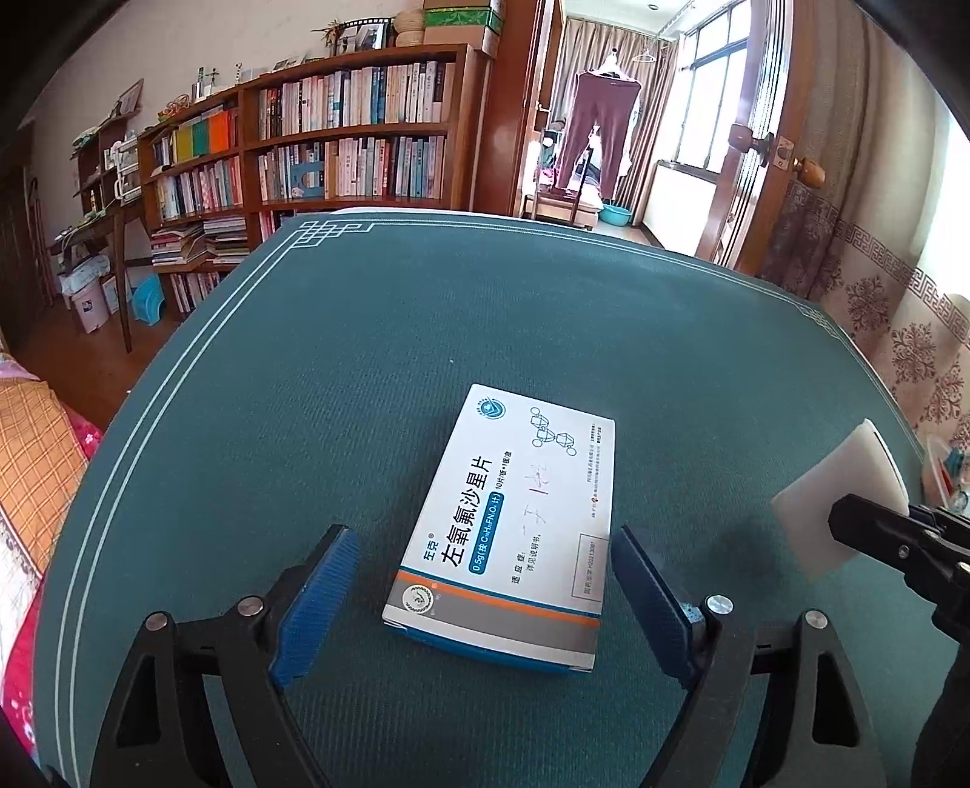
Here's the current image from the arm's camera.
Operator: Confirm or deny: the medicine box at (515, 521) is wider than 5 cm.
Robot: Yes.
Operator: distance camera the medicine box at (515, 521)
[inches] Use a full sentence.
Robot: Looking through the camera, the medicine box at (515, 521) is about 4.7 in away.
